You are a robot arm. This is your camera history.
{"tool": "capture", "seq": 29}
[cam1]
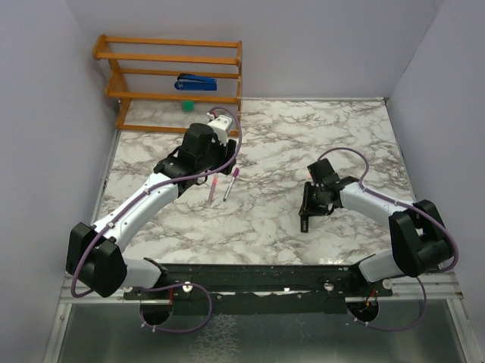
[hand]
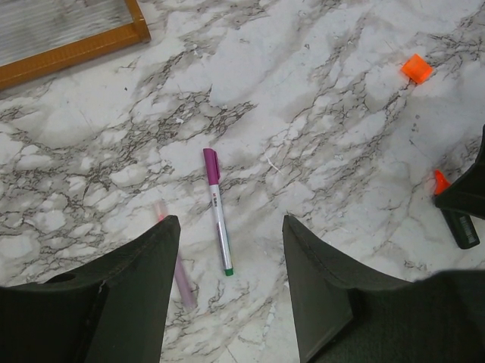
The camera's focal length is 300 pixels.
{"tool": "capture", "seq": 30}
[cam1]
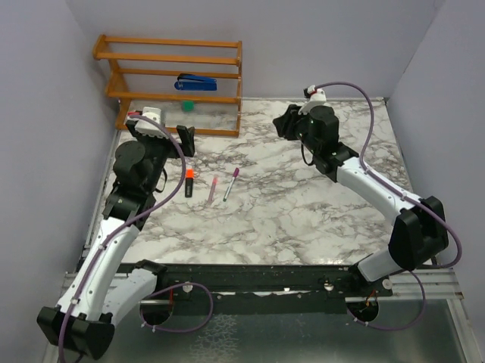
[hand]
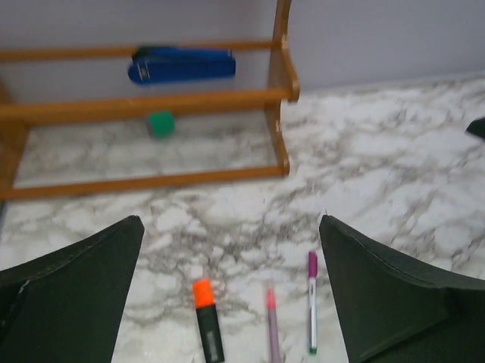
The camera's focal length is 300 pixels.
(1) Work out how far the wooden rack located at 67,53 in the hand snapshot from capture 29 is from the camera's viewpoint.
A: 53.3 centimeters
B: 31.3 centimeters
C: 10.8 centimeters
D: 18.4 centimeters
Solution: B
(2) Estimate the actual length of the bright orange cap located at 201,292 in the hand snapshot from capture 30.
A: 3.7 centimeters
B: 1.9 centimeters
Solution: A
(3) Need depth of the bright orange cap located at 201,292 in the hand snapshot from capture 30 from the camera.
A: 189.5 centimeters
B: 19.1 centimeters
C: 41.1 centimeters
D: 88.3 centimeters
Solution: C
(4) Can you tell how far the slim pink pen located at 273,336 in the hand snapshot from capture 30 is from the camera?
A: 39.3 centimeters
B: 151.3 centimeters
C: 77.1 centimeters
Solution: A
